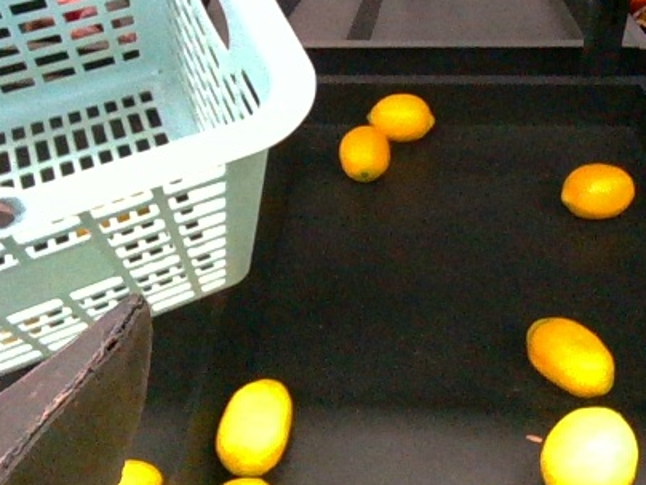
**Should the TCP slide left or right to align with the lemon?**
right

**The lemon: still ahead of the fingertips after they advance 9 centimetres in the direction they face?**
yes

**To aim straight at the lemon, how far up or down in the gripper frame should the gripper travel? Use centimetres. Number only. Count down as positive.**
34.4

